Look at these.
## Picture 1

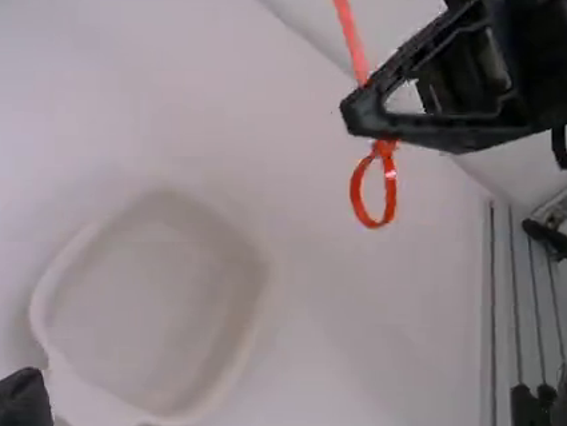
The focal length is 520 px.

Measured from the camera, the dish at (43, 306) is 32.7 cm away.
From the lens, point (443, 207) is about 79.5 cm away.
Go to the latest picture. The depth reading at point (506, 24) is 21.8 cm.
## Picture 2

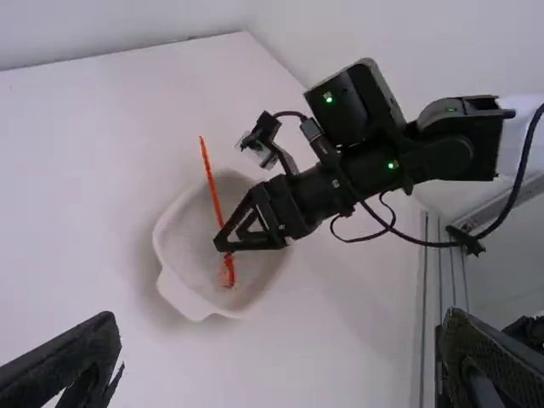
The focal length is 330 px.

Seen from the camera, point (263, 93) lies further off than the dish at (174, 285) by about 42.1 cm.
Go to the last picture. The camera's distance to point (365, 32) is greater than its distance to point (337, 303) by 29.6 cm.
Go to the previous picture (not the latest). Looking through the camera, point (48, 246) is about 39.9 cm away.
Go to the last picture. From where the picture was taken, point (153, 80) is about 52.7 cm away.
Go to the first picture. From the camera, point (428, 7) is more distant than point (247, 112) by 14.6 cm.
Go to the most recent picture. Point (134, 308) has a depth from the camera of 31.7 cm.
